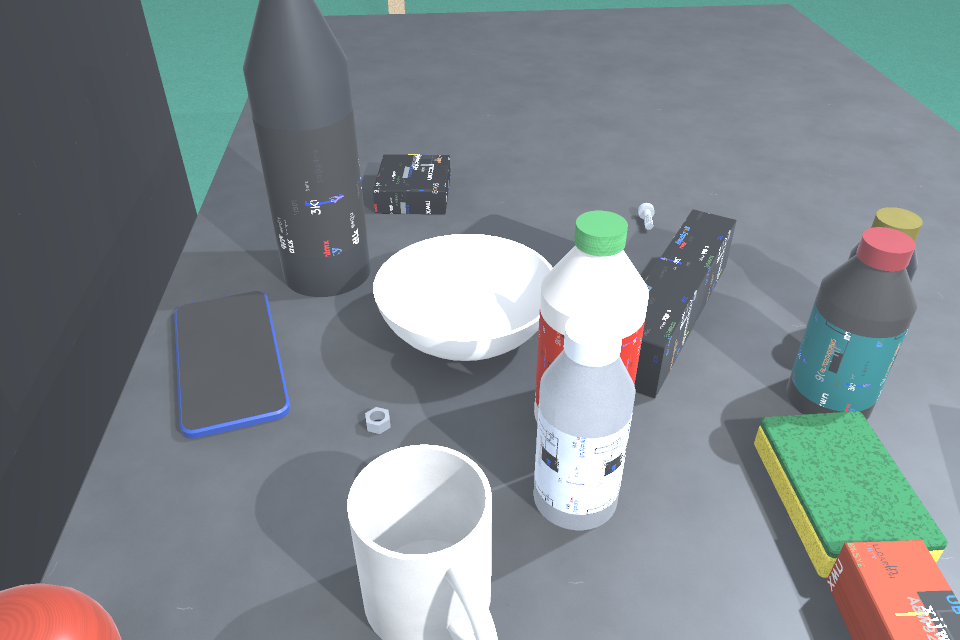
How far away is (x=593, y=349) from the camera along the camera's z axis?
390 millimetres

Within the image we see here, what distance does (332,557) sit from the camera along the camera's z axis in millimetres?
449

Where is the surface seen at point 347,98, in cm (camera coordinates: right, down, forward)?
(-9.9, -16.5, 57.3)

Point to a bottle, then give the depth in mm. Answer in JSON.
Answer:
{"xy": [583, 425], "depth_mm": 408}

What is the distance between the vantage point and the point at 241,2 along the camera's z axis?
419.4cm

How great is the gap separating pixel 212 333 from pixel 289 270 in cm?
8.5

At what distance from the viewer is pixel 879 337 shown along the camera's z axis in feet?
1.575

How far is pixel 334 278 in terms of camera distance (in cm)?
64.2

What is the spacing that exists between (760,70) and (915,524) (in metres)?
0.795

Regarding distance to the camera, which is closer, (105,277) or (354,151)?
(354,151)

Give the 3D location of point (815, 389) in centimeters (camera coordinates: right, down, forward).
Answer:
(22.8, 4.7, 52.2)

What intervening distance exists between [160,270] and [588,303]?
3.357 feet

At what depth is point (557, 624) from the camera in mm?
415

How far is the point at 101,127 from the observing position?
107.5cm

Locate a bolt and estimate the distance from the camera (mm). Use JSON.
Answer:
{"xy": [646, 214], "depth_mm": 736}

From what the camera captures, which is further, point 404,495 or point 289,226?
point 289,226

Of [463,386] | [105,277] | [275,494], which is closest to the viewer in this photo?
[275,494]

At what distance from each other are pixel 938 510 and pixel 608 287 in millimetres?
250

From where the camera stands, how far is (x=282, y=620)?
418 millimetres
